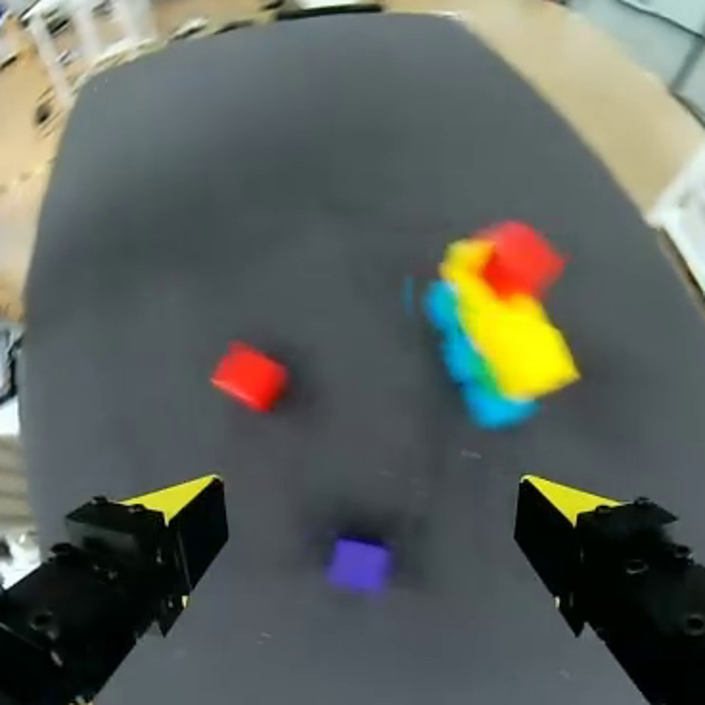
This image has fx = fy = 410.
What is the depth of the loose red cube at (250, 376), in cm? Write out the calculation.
Actual size ~ 3.4 cm
Edge pixels: (237, 399), (265, 353)
Size in the image = sqrt((265 - 237)**2 + (399 - 353)**2) = 54 px
Depth = focal length * actual size / size in the image = 410 * 3.4 / 54 = 25.8 cm
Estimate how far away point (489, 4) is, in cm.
214.9
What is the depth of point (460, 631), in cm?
21.8
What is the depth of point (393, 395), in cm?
28.1
